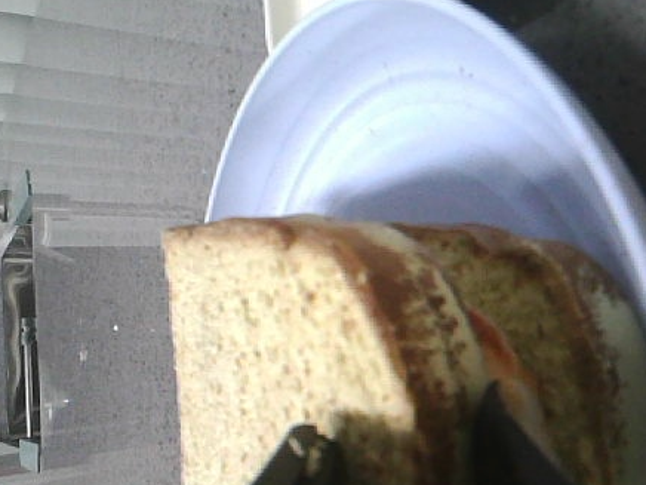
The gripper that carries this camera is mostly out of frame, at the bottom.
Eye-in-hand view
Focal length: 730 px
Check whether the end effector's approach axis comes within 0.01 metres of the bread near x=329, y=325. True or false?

false

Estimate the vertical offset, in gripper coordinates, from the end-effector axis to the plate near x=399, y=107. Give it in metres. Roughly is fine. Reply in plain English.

The gripper's vertical error to the plate near x=399, y=107, expressed in its own frame, is 0.04 metres up.

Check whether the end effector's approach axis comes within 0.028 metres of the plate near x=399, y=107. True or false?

false

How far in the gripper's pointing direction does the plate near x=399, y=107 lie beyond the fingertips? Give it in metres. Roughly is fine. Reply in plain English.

Only counting the approach direction, the plate near x=399, y=107 is forward of the fingertip plane by 0.10 metres.

